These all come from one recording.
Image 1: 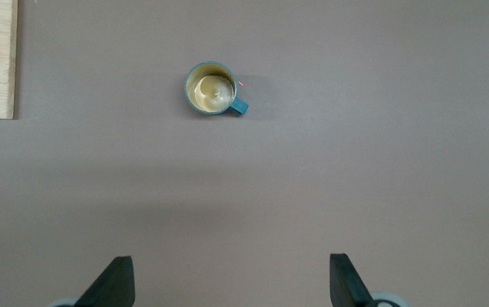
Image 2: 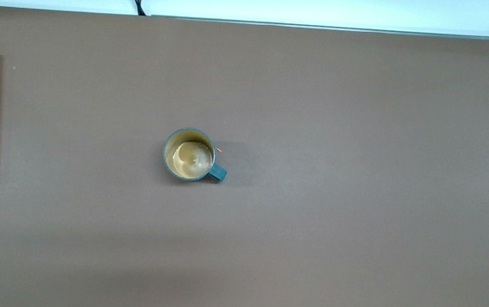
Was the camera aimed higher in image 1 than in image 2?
no
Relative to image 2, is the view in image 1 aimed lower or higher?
lower
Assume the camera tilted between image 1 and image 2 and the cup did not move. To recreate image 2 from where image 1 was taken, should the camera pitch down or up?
up
